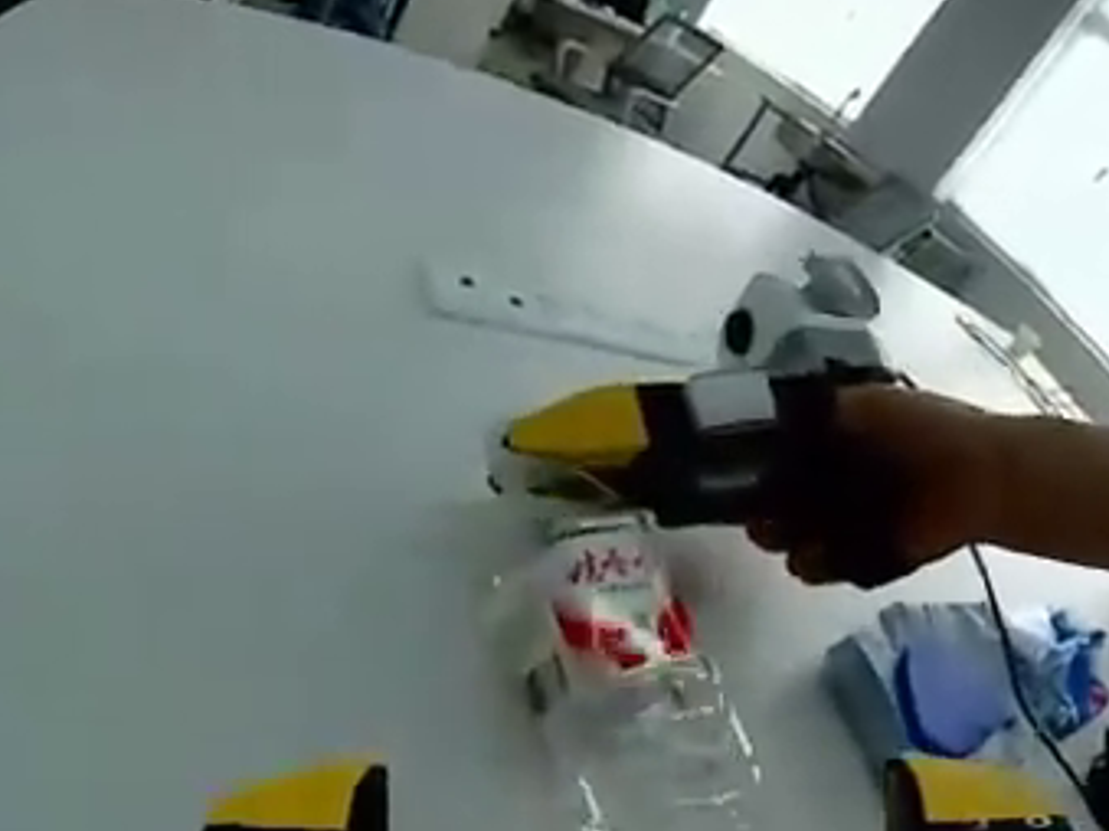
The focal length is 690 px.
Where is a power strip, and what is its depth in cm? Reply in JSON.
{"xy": [462, 292], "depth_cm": 39.5}
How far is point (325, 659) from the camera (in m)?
0.201
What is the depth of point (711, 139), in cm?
325.7
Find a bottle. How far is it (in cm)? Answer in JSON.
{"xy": [659, 773], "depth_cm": 19.3}
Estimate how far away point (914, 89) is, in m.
2.594
